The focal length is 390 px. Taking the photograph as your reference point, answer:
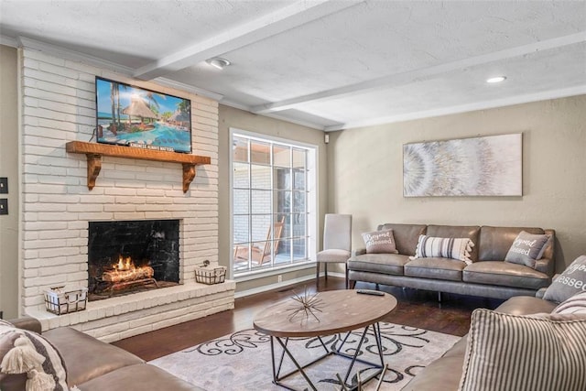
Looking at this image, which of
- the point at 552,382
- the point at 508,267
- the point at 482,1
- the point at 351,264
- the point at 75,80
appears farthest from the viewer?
the point at 351,264

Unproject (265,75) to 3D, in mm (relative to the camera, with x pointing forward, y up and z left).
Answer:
(3918, 1198, 270)

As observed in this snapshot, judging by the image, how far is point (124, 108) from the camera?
3.64 meters

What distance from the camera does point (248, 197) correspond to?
5375 millimetres

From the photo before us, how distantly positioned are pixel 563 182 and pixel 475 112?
1.34m

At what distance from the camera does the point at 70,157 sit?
10.9 feet

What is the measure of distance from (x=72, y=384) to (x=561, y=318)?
1.86 meters

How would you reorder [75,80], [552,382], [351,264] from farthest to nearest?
1. [351,264]
2. [75,80]
3. [552,382]

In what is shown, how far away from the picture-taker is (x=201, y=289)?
13.2ft

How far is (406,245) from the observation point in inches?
211

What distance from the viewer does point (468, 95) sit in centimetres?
474

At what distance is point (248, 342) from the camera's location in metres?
3.31

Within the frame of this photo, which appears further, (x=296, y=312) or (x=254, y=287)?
(x=254, y=287)

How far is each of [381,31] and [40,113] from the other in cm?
276

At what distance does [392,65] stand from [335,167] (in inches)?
116

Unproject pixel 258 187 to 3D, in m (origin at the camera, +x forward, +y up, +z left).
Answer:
(5.57, 0.12, 0.49)

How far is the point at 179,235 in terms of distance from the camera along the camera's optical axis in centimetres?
423

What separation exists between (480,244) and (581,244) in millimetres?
1026

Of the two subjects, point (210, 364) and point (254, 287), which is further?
point (254, 287)

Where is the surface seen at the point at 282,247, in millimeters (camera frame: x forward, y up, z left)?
(5930, -789, 159)

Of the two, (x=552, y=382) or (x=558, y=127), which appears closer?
(x=552, y=382)

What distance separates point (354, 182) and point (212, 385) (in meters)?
4.24

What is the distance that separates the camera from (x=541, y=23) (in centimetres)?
280
